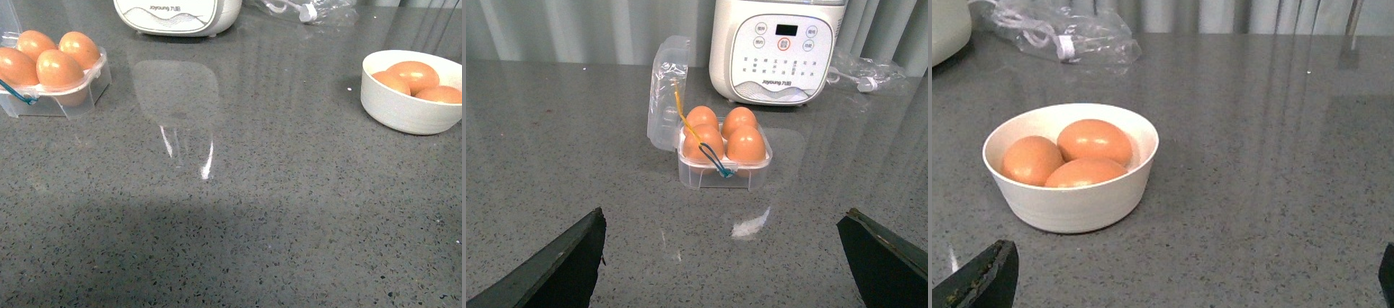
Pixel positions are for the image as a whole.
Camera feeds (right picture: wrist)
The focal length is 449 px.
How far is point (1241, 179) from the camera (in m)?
0.35
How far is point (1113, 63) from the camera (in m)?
0.59
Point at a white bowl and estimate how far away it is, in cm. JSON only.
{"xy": [1071, 204], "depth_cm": 26.9}
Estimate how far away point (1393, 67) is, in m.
0.58
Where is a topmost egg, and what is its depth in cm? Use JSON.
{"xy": [1095, 139], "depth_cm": 33.1}
